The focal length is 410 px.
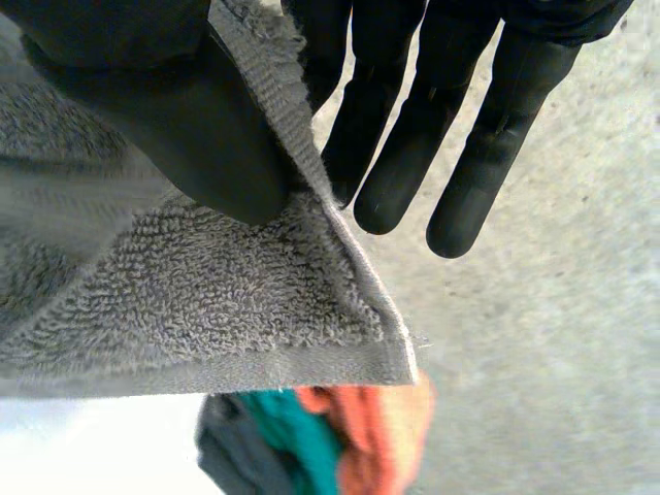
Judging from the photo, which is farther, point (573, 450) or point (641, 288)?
point (573, 450)

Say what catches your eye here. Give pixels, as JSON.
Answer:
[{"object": "towel", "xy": [207, 299]}]

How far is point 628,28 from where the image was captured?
0.561m

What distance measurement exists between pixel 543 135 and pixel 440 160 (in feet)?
0.520

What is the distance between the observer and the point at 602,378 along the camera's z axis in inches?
28.77

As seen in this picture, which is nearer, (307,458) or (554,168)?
(307,458)

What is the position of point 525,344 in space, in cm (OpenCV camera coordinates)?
(36.6, 18.6, 74.4)

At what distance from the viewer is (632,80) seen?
1.901ft

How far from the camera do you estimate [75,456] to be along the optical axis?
0.915 ft

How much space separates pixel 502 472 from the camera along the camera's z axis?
2.773 ft

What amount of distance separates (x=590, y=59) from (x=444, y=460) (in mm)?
798

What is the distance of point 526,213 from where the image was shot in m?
0.670

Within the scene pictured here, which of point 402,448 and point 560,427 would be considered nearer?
point 402,448

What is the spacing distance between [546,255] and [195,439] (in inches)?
23.85

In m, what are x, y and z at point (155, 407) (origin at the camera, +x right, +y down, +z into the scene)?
(-0.147, 0.141, 0.348)

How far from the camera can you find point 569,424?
0.774 meters

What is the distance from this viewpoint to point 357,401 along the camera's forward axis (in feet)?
1.149

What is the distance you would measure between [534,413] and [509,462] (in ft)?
0.444
